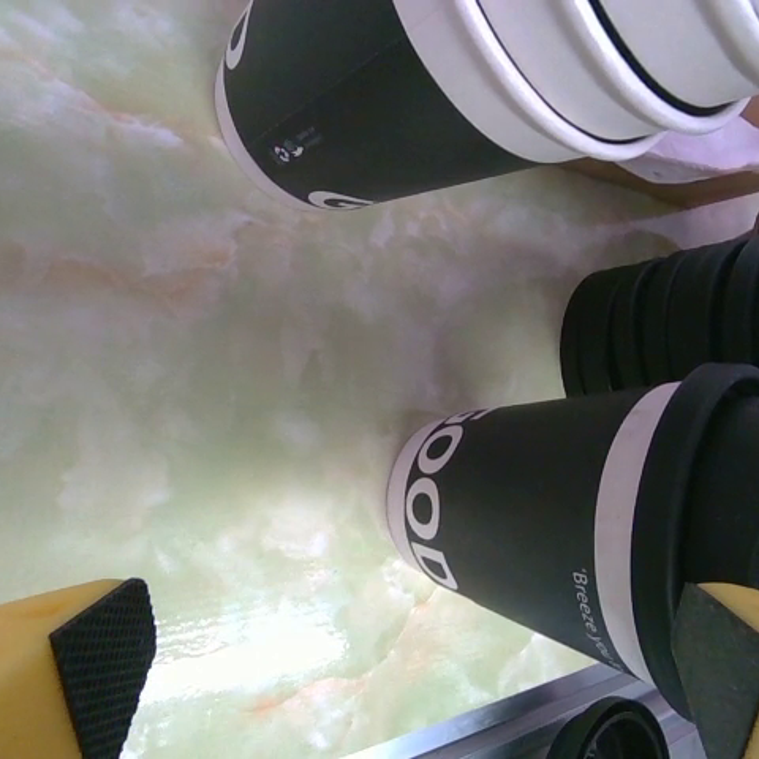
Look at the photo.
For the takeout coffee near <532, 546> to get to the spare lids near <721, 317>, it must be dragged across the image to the right.
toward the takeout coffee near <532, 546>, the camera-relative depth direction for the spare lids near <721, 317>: closer
